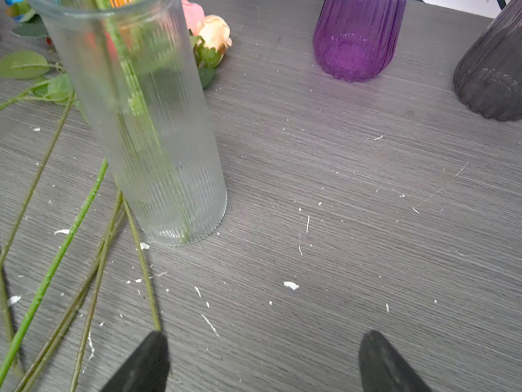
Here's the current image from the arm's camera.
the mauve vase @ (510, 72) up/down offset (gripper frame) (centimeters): 3 up
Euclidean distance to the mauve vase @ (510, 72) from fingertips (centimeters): 39
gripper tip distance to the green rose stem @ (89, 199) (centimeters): 25
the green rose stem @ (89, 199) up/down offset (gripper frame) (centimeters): 6 down
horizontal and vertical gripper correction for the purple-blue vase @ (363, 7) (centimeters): 11 to the right, 9 up
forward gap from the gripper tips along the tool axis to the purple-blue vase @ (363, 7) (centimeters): 31
